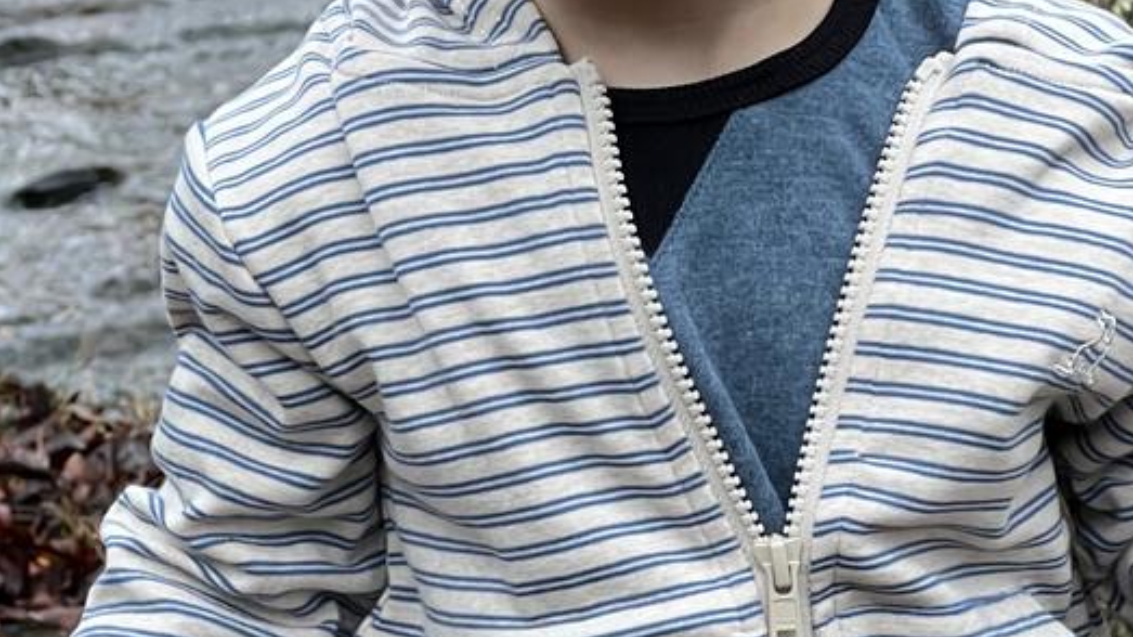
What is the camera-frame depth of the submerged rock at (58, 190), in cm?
723.0
